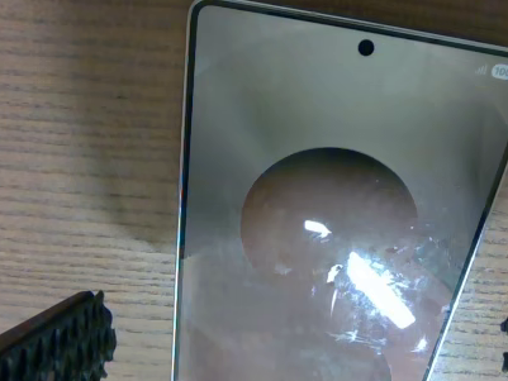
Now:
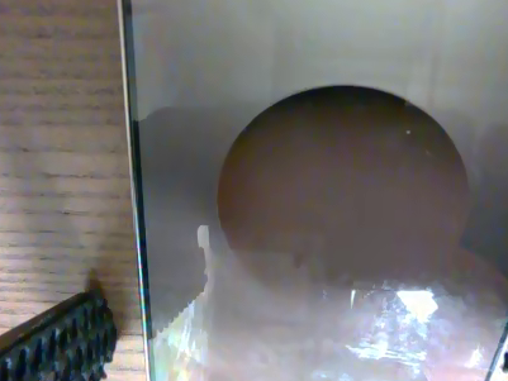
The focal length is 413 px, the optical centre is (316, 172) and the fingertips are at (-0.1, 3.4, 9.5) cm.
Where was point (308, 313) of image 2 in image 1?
[300, 306]
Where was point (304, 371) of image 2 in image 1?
[293, 352]
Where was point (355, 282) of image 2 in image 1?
[335, 284]
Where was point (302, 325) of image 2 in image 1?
[294, 315]
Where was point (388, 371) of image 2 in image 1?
[357, 353]
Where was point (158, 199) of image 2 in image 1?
[197, 221]
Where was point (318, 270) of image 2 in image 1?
[308, 273]
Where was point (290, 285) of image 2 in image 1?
[286, 285]
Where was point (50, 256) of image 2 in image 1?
[104, 255]
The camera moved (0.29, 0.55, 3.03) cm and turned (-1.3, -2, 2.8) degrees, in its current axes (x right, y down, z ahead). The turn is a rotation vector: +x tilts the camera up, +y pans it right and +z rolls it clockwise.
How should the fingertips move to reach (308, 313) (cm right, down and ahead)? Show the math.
Same point in image 1: (300, 306)
Lens distortion: small
Without the rotation = (300, 306) rotated by (1.3, 2, -2.8) degrees = (321, 296)
Shift in y = 296 - 313 = -17 px
Pixels from centre = 296 - 172 = 124 px
Depth = (focal length × move down - pixels from centre × move ahead) / shift = (413 × 0.55 - 124 × 3.03) / (-17) = (227.15 - 375.72) / (-17) = -148.57 / (-17) = 8.7 cm
Right of the camera = (x - centre x) × depth / focal length = (308 - 316) × 8.7 / 413 = -0.2 cm
Down from the camera = (y - centre y) × depth / focal length = (313 - 172) × 8.7 / 413 = 3.0 cm
From the fingertips = (right, down, depth) - fingertips = (-0.2, 3.0, 8.7) - (-0.1, 3.4, 9.5) = (-0.1, -0.4, -0.8) cm
Would closing now pinch that exact spot? yes
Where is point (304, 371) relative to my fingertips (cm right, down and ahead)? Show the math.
Same point in image 1: (293, 352)
Lens distortion: small
Without the rotation = (293, 352) rotated by (1.3, 2, -2.8) degrees = (316, 341)
Shift in y = 341 - 371 = -30 px
Pixels from centre = 341 - 172 = 169 px
Depth = (focal length × move down - pixels from centre × move ahead) / shift = (413 × 0.55 - 169 × 3.03) / (-30) = (227.15 - 512.07) / (-30) = -284.92 / (-30) = 9.5 cm
Right of the camera = (x - centre x) × depth / focal length = (304 - 316) × 9.5 / 413 = -0.3 cm
Down from the camera = (y - centre y) × depth / focal length = (371 - 172) × 9.5 / 413 = 4.6 cm
From the fingertips = (right, down, depth) - fingertips = (-0.3, 4.6, 9.5) - (-0.1, 3.4, 9.5) = (-0.2, 1.2, 0.0) cm
Would closing now pinch that exact spot? maybe
